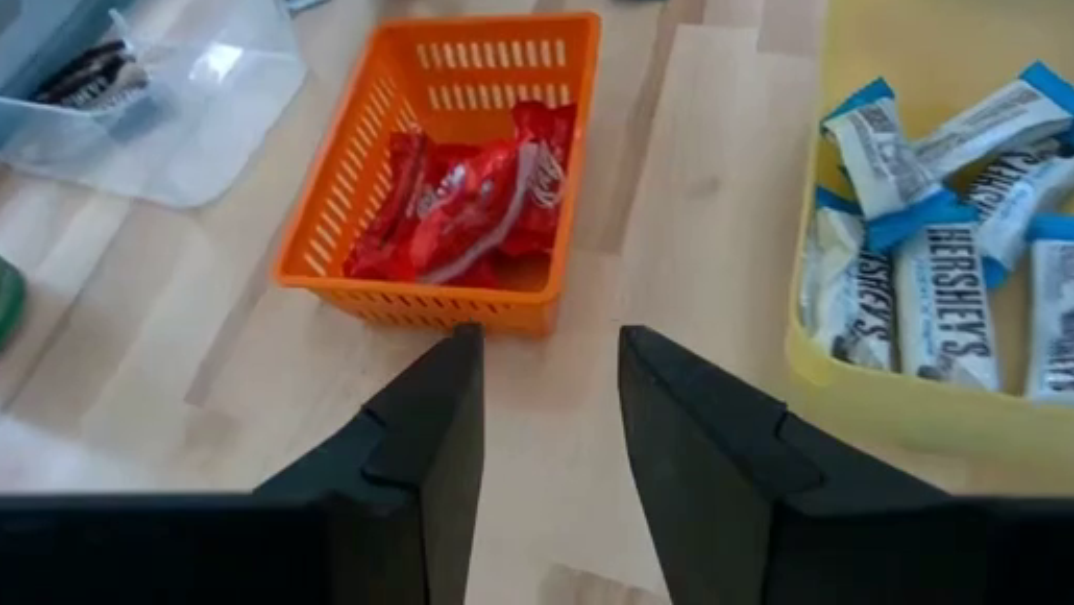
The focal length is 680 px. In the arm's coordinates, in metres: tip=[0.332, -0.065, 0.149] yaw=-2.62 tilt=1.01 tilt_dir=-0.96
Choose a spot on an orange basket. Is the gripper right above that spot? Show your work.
Orange basket: at (447, 71)
Spot straight below the gripper: (592, 562)
Error right in the picture ≈ -0.052 m
Error up in the picture ≈ 0.225 m
Picture right, in the arm's axes = (cos(yaw), sin(yaw)) = (cos(-2.62), sin(-2.62)) = (-0.867, -0.498)
Picture up, in the arm's axes = (-sin(yaw), cos(yaw)) = (0.498, -0.867)
Move = error right × picture right + error up × picture up = -0.052 × (-0.867, -0.498) + 0.225 × (0.498, -0.867) = (0.157, -0.169) m
New position = tip + move = (0.332, -0.065) + (0.157, -0.169) = (0.489, -0.234) m
Distance to move = √(0.157² + (-0.169)²) = 0.231 m
Lined up (within 0.02 m)? 0.231 ≥ 0.02, so no
